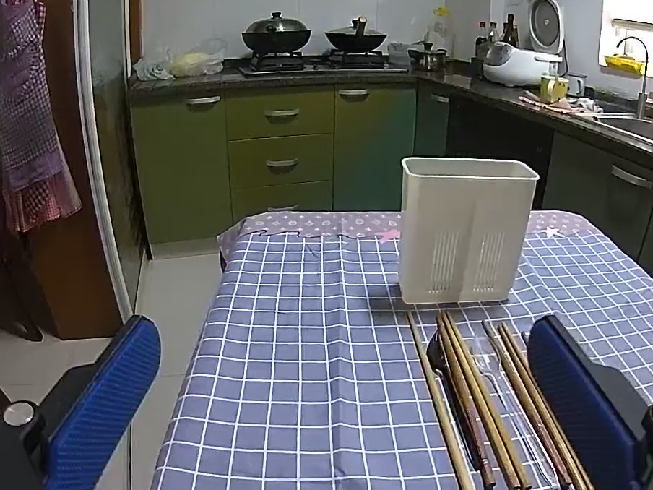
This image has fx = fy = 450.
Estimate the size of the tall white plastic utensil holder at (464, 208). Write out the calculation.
Real size: about 16.6 cm
Edges: (466, 301), (470, 159)
Size in pixels = sqrt((470 - 466)^2 + (301 - 159)^2) = 142 px
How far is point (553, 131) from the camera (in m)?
1.218
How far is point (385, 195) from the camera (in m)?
2.198
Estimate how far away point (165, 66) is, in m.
1.850
